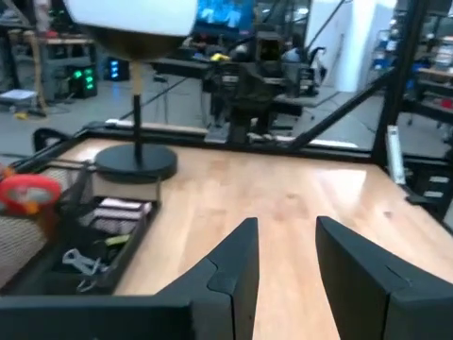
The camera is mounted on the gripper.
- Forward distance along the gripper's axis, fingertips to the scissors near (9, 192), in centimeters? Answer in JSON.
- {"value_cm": 11.6}
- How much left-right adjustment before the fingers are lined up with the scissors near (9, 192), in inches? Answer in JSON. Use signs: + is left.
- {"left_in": 7.9}
